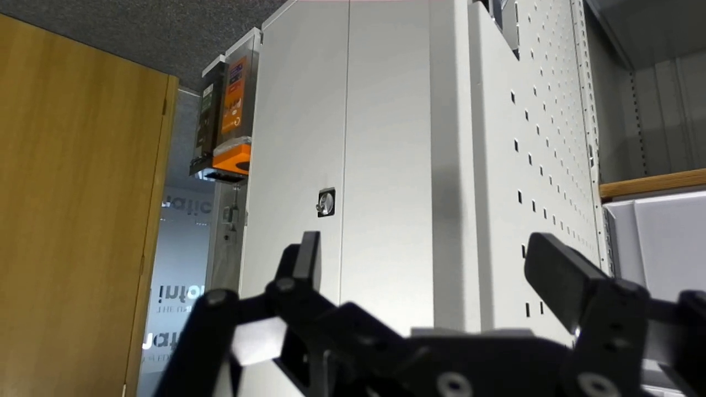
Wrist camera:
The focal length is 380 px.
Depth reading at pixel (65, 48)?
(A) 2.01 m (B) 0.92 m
A
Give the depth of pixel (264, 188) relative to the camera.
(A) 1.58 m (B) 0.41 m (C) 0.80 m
A
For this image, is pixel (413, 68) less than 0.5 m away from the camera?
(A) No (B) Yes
A
